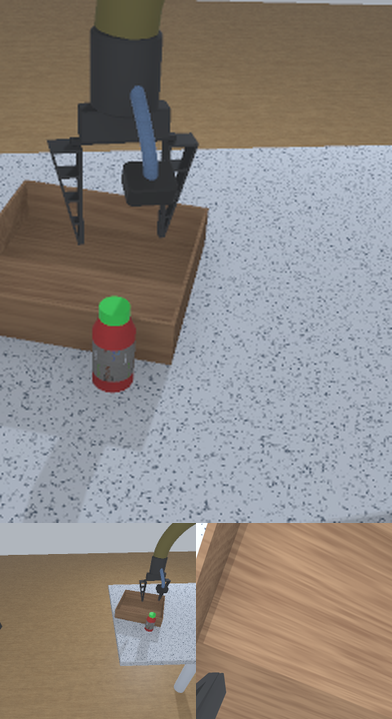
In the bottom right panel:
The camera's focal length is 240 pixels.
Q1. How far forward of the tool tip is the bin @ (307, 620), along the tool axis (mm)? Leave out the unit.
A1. 94

